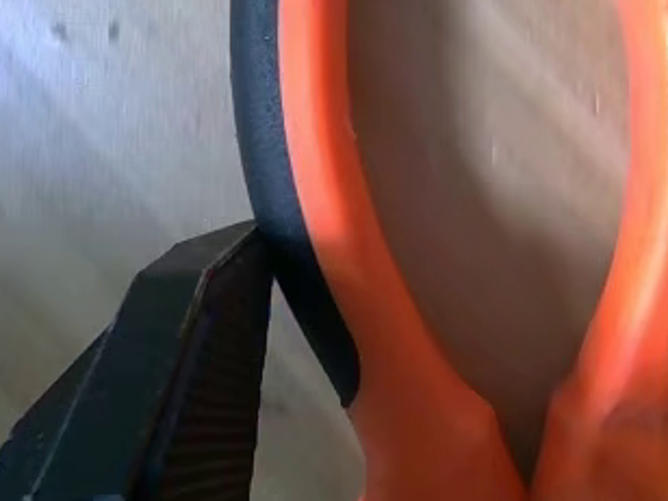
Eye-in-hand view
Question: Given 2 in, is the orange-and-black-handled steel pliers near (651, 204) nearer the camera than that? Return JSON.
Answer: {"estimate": false}

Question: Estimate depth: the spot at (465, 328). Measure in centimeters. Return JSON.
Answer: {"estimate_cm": 11.1}

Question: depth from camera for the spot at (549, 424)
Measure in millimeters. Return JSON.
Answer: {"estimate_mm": 99}

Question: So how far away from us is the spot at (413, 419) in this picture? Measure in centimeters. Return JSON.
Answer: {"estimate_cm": 9.7}

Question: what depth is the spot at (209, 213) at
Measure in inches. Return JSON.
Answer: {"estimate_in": 4.6}

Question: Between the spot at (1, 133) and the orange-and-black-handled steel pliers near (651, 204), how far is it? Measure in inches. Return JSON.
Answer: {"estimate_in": 3.4}

